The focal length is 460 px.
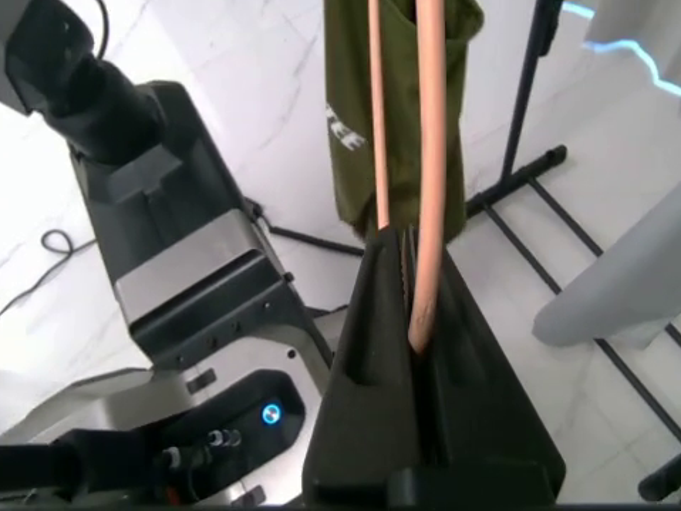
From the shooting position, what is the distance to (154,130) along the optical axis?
0.494 m

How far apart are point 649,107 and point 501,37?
489 millimetres

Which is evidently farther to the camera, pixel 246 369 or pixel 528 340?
pixel 528 340

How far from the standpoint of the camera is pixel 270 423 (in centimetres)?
39.0

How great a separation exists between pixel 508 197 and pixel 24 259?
1404 millimetres

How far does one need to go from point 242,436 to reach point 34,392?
110.8 centimetres

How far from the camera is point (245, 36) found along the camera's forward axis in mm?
1620

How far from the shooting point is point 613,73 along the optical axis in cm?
129.1

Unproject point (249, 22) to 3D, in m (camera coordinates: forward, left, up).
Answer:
(1.641, 0.324, 0.834)

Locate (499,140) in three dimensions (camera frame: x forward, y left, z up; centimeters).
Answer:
(127.3, -45.0, 32.7)

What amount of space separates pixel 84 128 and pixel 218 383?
10.74 inches

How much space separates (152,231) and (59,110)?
133 millimetres

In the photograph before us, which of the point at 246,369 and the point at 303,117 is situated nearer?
the point at 246,369

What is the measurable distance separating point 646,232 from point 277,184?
103.4 cm

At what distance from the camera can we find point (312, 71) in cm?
148.9

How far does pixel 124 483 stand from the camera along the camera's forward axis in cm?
29.1

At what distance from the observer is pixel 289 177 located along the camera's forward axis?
1.351m

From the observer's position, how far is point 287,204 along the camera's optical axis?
131.6cm

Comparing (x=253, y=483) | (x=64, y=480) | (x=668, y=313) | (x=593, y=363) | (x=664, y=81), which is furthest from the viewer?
(x=664, y=81)

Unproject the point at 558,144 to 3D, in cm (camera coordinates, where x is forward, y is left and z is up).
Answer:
(123.7, -60.4, 30.9)

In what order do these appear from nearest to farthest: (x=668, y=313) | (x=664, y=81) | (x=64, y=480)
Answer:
(x=64, y=480) < (x=668, y=313) < (x=664, y=81)

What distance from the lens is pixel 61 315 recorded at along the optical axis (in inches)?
50.72
